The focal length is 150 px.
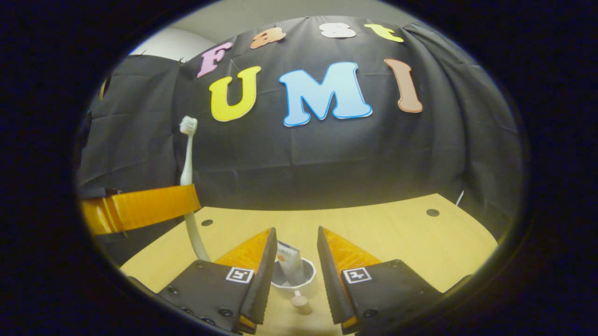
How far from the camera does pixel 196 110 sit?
2.119 feet

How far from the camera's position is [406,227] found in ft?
1.035

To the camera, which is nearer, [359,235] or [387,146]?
[359,235]

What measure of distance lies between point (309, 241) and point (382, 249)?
0.192 meters

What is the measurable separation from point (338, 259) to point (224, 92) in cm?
83.8

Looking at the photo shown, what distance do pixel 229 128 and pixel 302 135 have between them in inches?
13.96

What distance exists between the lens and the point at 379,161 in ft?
1.663

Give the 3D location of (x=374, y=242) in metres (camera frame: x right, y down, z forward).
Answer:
(0.184, 0.197, 0.300)

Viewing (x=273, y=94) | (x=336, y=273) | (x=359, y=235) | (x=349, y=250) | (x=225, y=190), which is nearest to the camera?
(x=336, y=273)

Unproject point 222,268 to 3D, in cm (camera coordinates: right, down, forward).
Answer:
(-4.6, 6.4, 6.2)

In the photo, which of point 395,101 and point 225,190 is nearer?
point 395,101

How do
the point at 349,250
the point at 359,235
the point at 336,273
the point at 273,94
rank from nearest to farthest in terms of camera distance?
1. the point at 336,273
2. the point at 349,250
3. the point at 359,235
4. the point at 273,94

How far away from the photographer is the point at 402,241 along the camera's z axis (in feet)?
0.890

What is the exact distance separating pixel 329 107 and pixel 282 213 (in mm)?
481

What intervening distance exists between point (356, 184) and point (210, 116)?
0.787 metres

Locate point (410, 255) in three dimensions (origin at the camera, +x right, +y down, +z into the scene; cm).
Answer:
(24.6, 21.1, 21.2)

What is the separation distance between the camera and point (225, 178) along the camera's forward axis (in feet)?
2.227

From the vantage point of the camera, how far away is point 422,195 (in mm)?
491

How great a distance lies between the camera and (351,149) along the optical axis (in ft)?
1.710

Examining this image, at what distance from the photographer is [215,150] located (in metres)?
0.662

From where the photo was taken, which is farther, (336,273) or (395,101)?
(395,101)

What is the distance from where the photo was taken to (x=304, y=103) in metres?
0.527

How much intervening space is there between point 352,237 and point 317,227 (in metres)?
0.116
